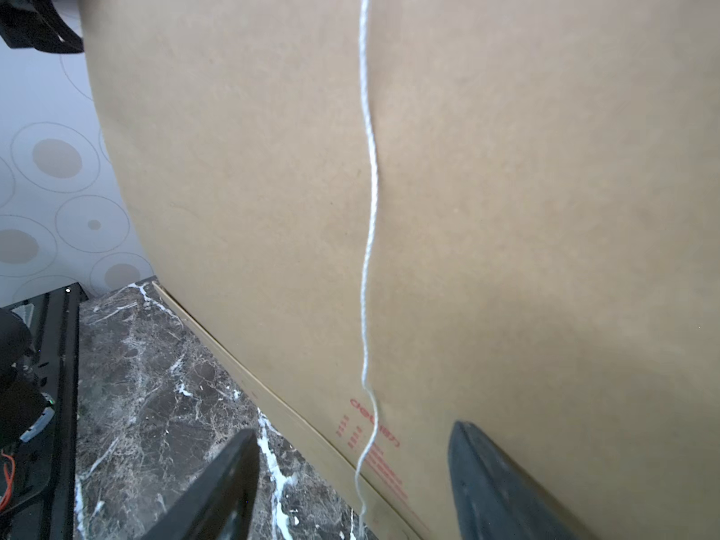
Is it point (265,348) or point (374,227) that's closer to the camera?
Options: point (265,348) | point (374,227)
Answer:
point (374,227)
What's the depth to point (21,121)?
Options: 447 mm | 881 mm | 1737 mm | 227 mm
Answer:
447 mm
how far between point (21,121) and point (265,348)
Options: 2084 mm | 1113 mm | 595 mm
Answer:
595 mm
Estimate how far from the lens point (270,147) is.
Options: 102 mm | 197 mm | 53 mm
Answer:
102 mm
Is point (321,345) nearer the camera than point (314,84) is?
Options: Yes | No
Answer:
No
